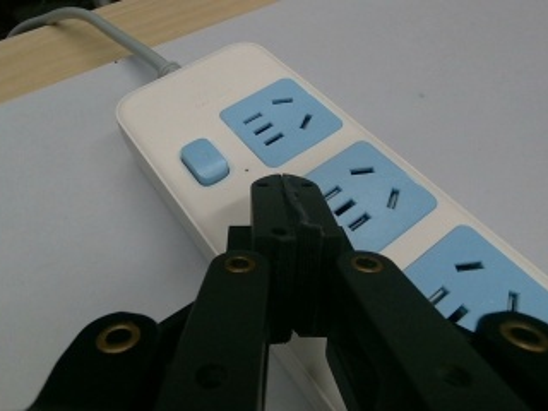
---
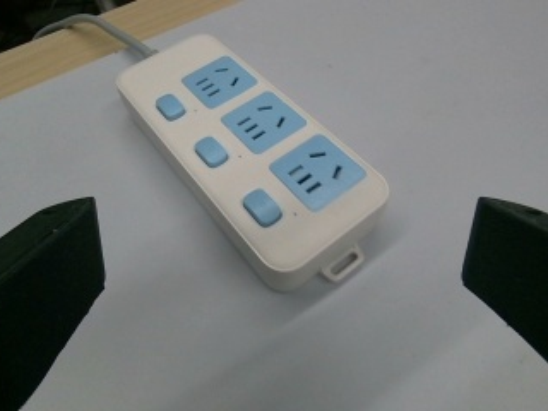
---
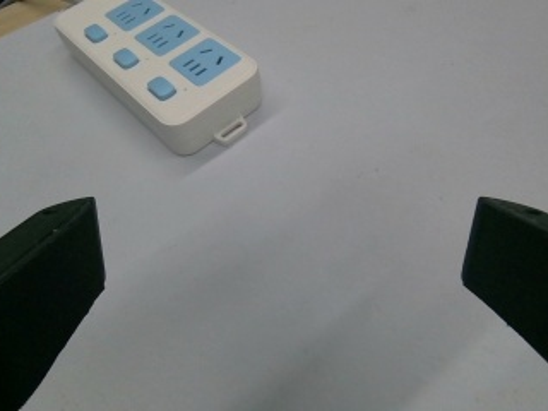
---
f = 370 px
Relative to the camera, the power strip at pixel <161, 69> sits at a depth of 23 cm.
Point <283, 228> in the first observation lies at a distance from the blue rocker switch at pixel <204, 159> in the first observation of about 6 cm.
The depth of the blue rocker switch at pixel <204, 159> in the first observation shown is 12 cm.
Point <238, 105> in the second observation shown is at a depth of 20 cm.
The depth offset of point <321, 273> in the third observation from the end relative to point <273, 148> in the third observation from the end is -5 cm.
